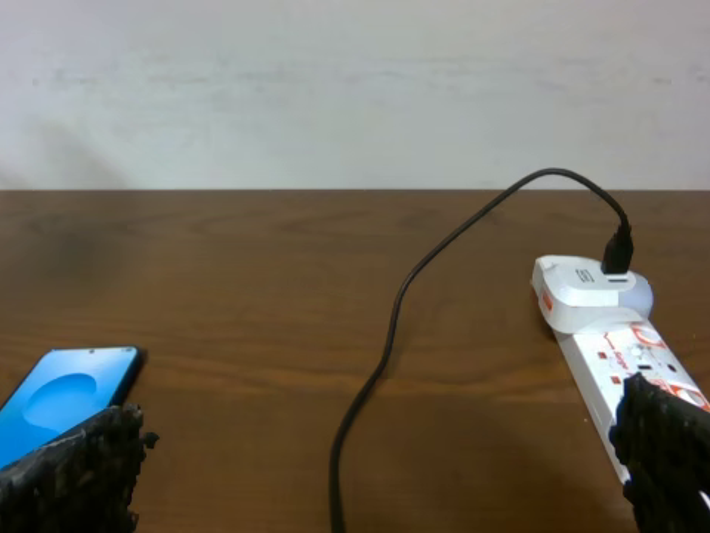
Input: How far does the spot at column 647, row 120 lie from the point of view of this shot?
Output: 53.6 centimeters from the camera.
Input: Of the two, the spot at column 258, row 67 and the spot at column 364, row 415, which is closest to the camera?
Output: It's the spot at column 364, row 415.
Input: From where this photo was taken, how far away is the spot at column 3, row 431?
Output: Estimated at 29.6 centimeters.
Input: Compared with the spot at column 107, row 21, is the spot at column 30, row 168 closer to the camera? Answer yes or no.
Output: no
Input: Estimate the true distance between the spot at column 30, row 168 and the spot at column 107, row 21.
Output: About 23.6 centimeters apart.
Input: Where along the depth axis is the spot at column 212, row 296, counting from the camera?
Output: Depth: 42.7 centimeters.
